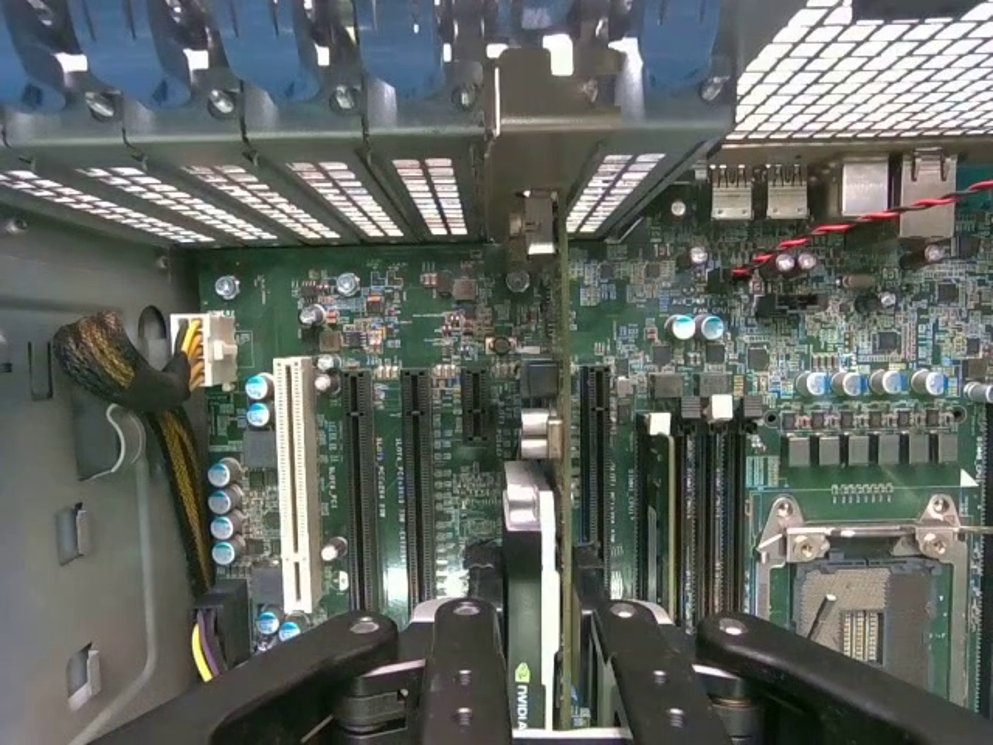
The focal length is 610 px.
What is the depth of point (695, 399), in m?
0.194
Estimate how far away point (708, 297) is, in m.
0.210
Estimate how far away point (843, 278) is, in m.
0.209
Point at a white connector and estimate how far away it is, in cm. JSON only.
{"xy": [219, 345], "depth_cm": 19.2}
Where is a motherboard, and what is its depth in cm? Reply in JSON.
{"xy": [778, 438], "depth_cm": 21.3}
